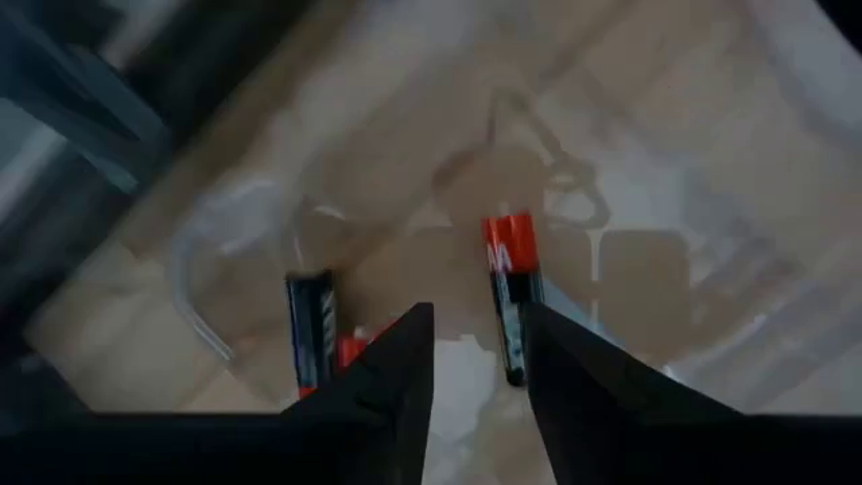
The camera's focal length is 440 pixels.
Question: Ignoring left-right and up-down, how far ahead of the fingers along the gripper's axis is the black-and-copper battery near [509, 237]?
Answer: 17 mm

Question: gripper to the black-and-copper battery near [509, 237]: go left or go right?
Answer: right

